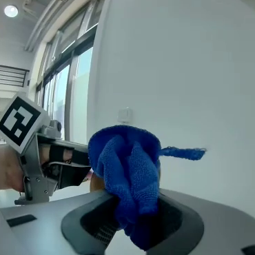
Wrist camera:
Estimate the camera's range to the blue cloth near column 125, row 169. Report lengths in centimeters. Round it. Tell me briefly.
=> Somewhere near 9 cm.
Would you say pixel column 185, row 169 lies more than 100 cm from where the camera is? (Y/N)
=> N.
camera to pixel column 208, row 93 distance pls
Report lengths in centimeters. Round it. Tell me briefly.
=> Pixel column 208, row 93 sits about 41 cm away.
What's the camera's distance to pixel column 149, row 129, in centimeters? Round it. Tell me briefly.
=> 58 cm, roughly.
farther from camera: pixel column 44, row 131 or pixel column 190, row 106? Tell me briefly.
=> Pixel column 190, row 106.
